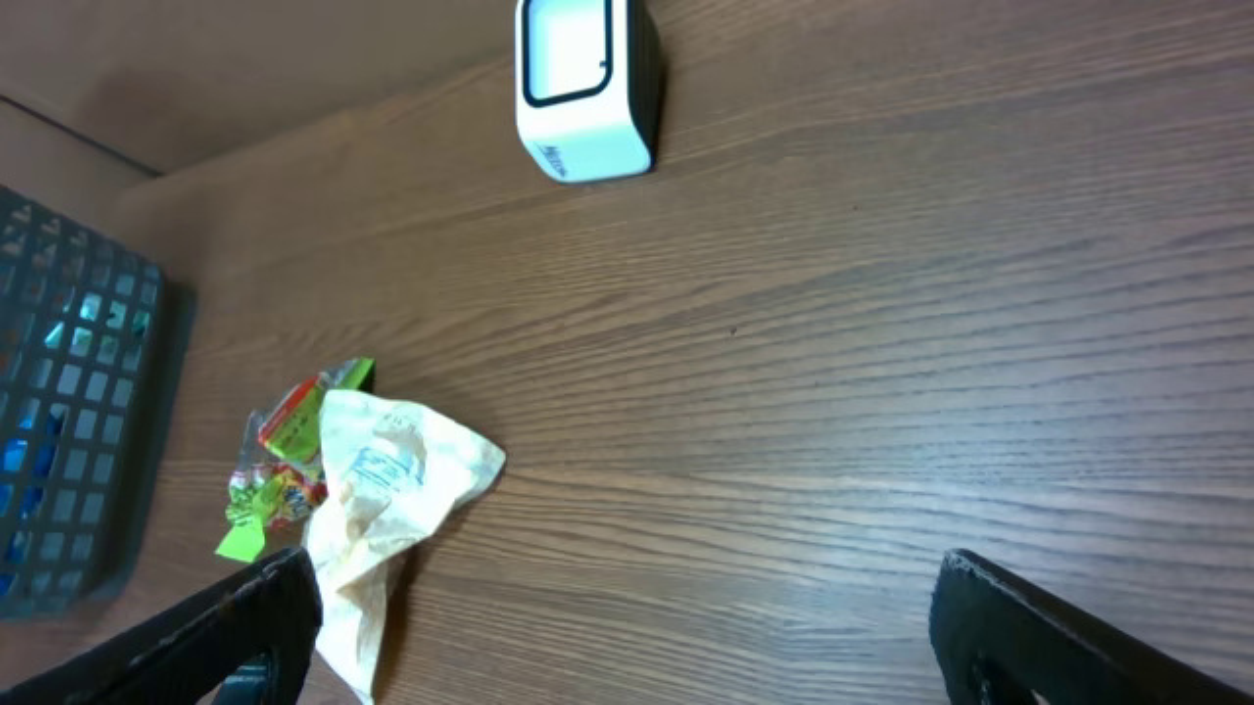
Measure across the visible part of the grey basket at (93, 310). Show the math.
Actual span ≈ 33.3 cm
Edges: (95, 234), (95, 596)
Span in the image = 596 − 234 = 362 px
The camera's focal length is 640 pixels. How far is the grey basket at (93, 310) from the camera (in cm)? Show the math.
Distance from the camera = focal length × actual span / span in the image = 640 × 33.3 / 362 = 58.9 cm
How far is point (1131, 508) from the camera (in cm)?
27.3
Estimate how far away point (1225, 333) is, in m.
0.276
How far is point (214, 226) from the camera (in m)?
0.739
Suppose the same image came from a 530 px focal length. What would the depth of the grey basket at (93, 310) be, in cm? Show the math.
Distance from the camera = focal length × actual span / span in the image = 530 × 33.3 / 362 = 48.8 cm
